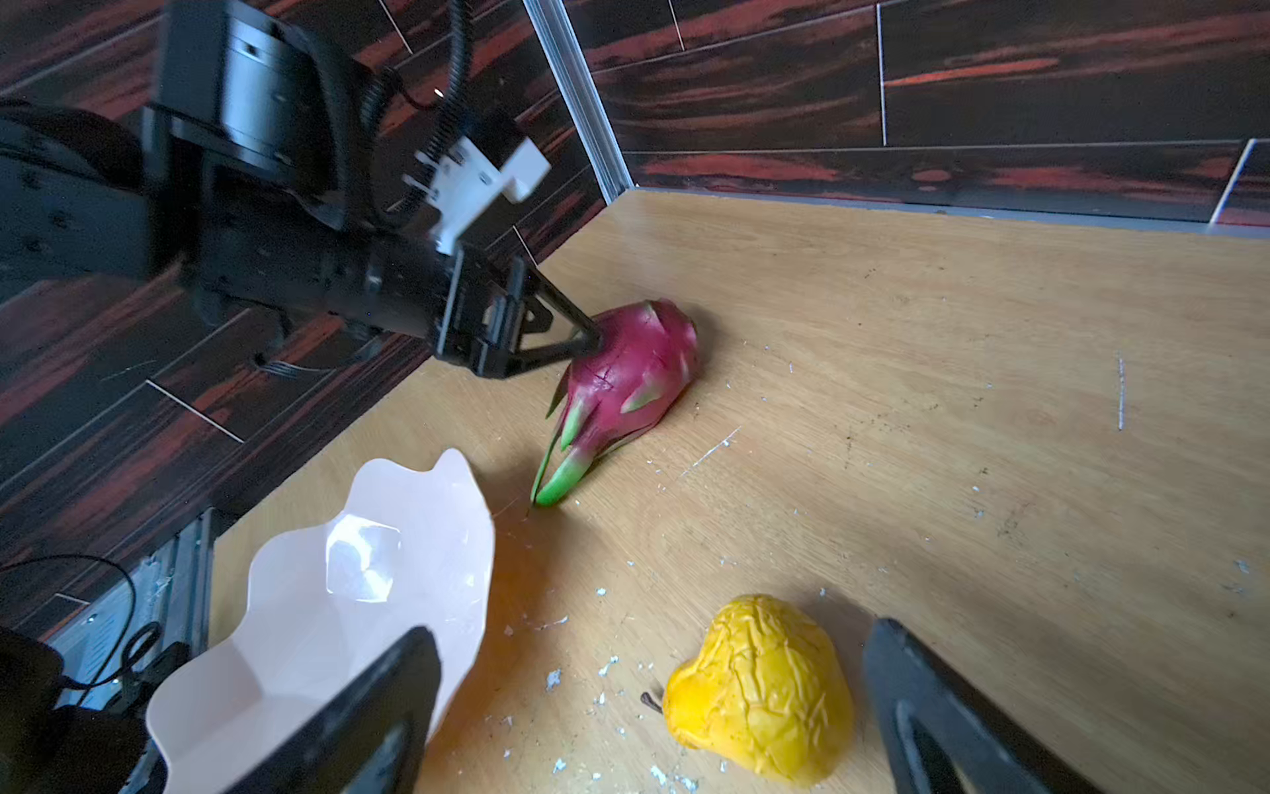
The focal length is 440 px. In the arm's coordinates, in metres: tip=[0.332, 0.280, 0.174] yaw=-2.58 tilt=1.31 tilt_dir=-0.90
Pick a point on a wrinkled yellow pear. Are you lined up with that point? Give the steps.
Wrinkled yellow pear: pixel (756, 704)
Spot straight below the gripper: (762, 764)
Error right in the image ≈ 0.002 m
Error up in the image ≈ 0.016 m
Image right, in the arm's axes = (cos(yaw), sin(yaw)) = (cos(-2.58), sin(-2.58)) = (-0.846, -0.533)
Image up, in the arm's axes = (-sin(yaw), cos(yaw)) = (0.533, -0.846)
Move = error right × image right + error up × image up = 0.002 × (-0.846, -0.533) + 0.016 × (0.533, -0.846) = (0.007, -0.015) m
Target = tip + move = (0.332, 0.280) + (0.007, -0.015) = (0.339, 0.265) m
Distance to move = √(0.007² + (-0.015)²) = 0.017 m
Lined up (within 0.02 m)? 0.017 < 0.02, so yes
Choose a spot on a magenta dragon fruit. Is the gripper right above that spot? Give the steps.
Magenta dragon fruit: pixel (619, 387)
Spot straight below the gripper: (762, 764)
Error right in the image ≈ -0.064 m
Error up in the image ≈ 0.209 m
Image right, in the arm's axes = (cos(yaw), sin(yaw)) = (cos(-2.58), sin(-2.58)) = (-0.846, -0.533)
Image up, in the arm's axes = (-sin(yaw), cos(yaw)) = (0.533, -0.846)
Move = error right × image right + error up × image up = -0.064 × (-0.846, -0.533) + 0.209 × (0.533, -0.846) = (0.166, -0.143) m
Target = tip + move = (0.332, 0.280) + (0.166, -0.143) = (0.498, 0.137) m
Distance to move = √(0.166² + (-0.143)²) = 0.219 m
Lined up (within 0.02 m)? 0.219 ≥ 0.02, so no
